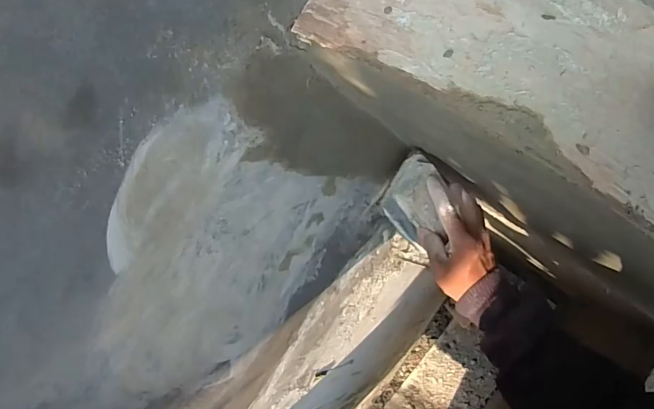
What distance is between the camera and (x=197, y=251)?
31.9 cm

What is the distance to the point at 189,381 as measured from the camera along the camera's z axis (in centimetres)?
41.5

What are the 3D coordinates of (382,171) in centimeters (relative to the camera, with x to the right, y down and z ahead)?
(6.5, -3.9, 51.6)

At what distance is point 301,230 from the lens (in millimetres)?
437

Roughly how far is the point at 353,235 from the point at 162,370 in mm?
287

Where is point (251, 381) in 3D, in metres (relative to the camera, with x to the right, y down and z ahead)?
(-0.097, 0.235, 0.551)

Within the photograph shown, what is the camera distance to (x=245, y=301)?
0.421 m

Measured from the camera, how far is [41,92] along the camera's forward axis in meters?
0.160

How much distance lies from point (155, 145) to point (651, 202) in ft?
0.851

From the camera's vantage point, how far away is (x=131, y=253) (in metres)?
0.261

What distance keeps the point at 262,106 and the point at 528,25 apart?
178mm

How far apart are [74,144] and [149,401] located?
28.5cm

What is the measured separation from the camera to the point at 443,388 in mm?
1679

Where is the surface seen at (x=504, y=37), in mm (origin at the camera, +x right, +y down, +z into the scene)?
(95, -88, 212)

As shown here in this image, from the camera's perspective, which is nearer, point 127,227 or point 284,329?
point 127,227

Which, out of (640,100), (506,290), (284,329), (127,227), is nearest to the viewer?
(640,100)

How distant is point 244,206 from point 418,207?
21.2cm

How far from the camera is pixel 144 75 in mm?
204

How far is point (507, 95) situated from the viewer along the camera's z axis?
20.8 centimetres

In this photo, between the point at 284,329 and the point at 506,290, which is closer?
the point at 506,290

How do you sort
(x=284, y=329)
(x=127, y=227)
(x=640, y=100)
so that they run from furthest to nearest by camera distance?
(x=284, y=329) → (x=127, y=227) → (x=640, y=100)

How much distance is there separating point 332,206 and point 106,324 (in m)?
0.262

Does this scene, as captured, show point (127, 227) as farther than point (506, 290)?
No
